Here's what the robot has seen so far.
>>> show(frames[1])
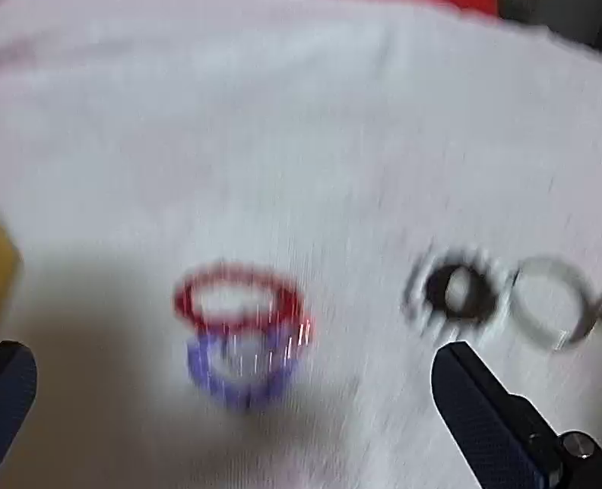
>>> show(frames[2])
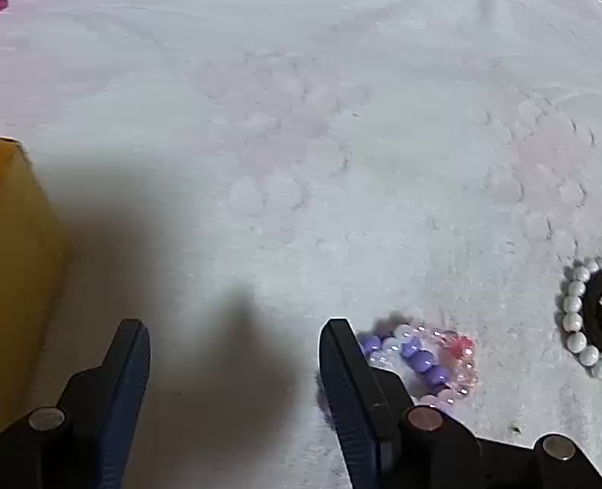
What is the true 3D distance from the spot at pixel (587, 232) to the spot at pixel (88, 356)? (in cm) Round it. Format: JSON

{"estimate_cm": 26}

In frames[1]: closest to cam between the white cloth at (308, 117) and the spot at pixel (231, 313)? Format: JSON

{"estimate": "spot at pixel (231, 313)"}

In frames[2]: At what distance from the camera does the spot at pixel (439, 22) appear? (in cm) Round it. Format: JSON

{"estimate_cm": 33}

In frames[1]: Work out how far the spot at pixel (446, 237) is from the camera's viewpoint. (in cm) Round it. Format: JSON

{"estimate_cm": 29}

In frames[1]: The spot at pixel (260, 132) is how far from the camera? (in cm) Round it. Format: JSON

{"estimate_cm": 34}

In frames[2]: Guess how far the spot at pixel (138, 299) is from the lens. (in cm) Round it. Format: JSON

{"estimate_cm": 17}

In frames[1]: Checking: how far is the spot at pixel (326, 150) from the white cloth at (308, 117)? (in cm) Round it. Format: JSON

{"estimate_cm": 4}

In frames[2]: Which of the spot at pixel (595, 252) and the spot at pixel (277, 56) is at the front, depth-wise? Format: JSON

{"estimate": "spot at pixel (595, 252)"}

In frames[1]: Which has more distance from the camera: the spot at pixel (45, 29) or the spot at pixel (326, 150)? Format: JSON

{"estimate": "spot at pixel (45, 29)"}

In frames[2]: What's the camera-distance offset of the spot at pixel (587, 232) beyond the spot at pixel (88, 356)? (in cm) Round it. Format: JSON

{"estimate_cm": 7}

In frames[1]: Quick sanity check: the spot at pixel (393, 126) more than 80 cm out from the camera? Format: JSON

{"estimate": false}

